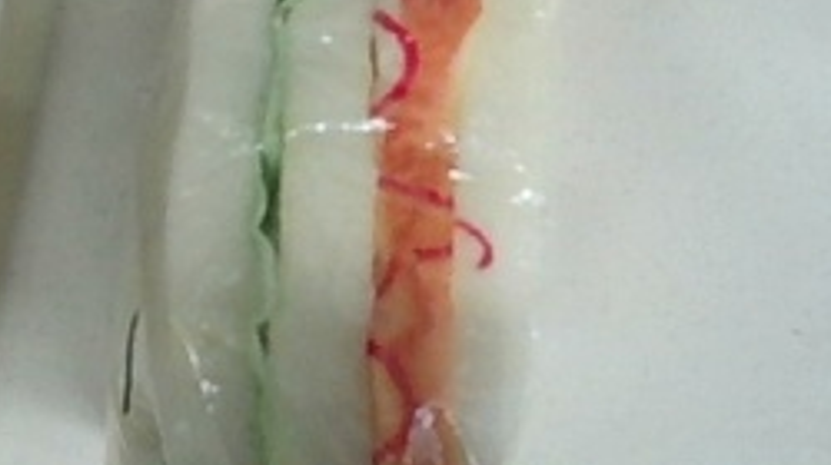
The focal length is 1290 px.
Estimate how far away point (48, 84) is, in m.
0.223
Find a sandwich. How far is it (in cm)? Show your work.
Pixel: (347, 257)
Opposite edges: (143, 279), (522, 300)
Size in pixels = √((522 − 143)² + (300 − 279)²) = 380 px
Actual size ≈ 4.6 cm
Distance = focal length × actual size / size in pixels = 1290 × 4.6 / 380 = 15.6 cm
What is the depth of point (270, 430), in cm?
15.3
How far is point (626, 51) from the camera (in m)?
0.226
